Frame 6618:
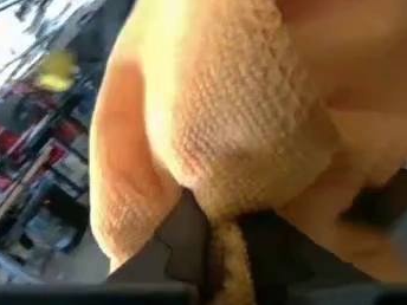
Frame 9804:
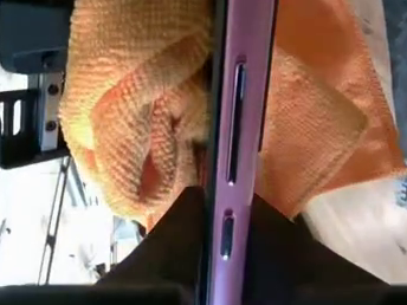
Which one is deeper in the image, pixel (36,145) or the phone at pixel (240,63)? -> That's pixel (36,145).
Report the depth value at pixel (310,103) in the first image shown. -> It's 8.8 cm away.
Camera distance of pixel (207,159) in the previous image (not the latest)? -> It's about 8.7 cm away.
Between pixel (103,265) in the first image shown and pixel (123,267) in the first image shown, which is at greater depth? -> pixel (103,265) in the first image shown
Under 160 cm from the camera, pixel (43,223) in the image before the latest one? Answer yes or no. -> no
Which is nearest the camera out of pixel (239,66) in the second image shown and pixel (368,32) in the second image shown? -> It looks like pixel (239,66) in the second image shown is nearer.
